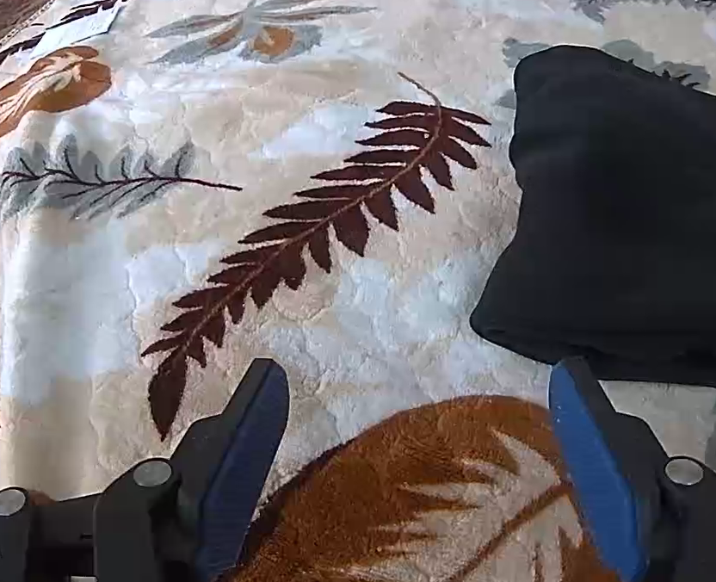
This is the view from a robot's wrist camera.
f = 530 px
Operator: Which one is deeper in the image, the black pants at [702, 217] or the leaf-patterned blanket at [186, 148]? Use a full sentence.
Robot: Between the leaf-patterned blanket at [186, 148] and the black pants at [702, 217], the greater distance from the camera belongs to the leaf-patterned blanket.
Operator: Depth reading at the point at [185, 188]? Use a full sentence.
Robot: Along the camera's viewing axis, the point at [185, 188] is 25.0 cm out.
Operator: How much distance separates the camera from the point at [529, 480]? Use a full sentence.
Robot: In this image, the depth of the point at [529, 480] is roughly 16.3 cm.
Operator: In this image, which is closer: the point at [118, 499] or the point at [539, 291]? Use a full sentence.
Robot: Of the point at [118, 499] and the point at [539, 291], the lower depth value goes to the point at [118, 499].
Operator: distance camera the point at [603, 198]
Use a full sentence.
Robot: The camera sees the point at [603, 198] at a depth of 16.7 cm.
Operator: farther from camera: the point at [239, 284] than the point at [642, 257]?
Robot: Yes
